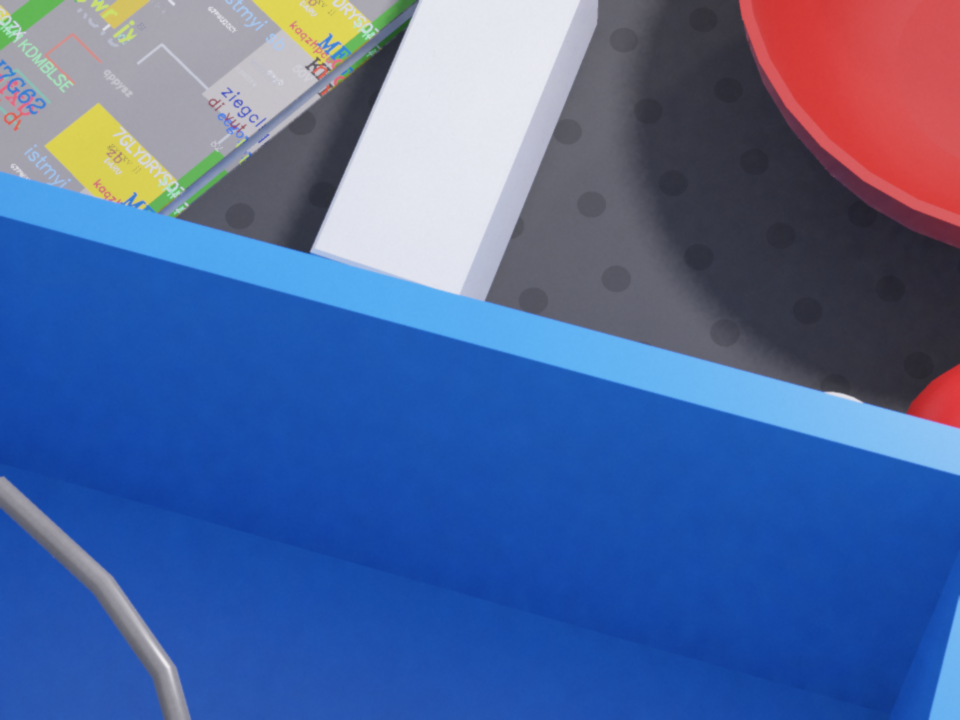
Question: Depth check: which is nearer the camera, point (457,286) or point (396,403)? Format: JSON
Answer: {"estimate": "point (396,403)"}

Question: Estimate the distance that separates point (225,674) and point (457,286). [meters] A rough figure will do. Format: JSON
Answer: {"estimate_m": 0.12}

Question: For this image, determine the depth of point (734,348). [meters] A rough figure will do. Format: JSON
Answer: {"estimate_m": 0.77}

